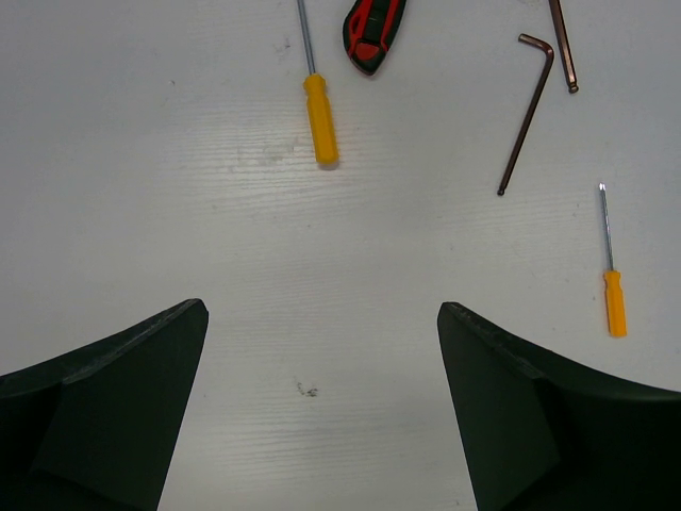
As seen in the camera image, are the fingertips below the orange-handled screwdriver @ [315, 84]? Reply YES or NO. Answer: YES.
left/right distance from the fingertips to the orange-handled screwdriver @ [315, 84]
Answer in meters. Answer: Roughly 0.012 meters to the left.
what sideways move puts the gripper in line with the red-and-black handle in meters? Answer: I'd say 0.032 meters to the right.
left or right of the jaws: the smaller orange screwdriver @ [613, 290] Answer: I'm going with right.
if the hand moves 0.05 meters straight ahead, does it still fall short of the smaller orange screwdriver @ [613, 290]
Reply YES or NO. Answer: YES
